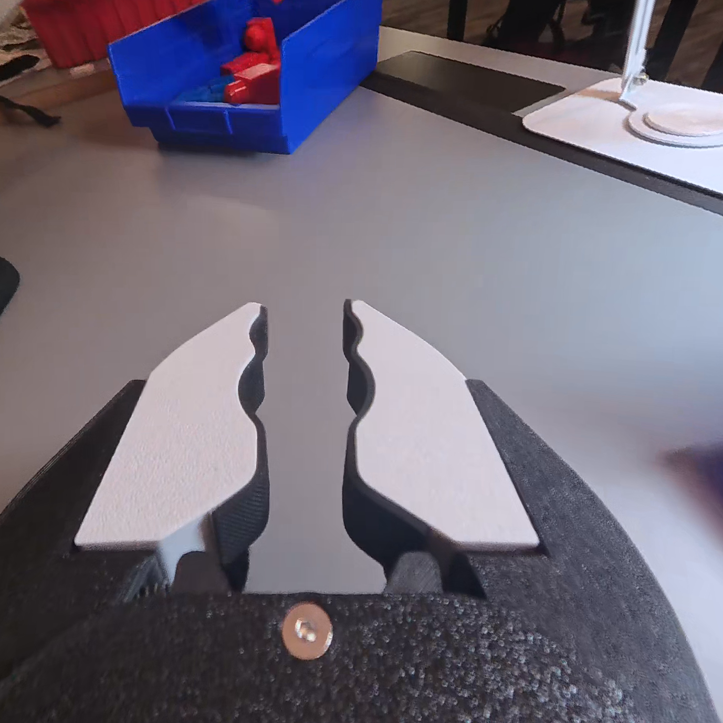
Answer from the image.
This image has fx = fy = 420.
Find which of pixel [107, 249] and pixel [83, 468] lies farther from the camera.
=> Pixel [107, 249].
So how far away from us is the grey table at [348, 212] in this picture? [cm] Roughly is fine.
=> It's about 35 centimeters away.
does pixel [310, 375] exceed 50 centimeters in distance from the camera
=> no
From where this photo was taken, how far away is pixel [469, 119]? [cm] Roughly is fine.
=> Somewhere near 45 centimeters.
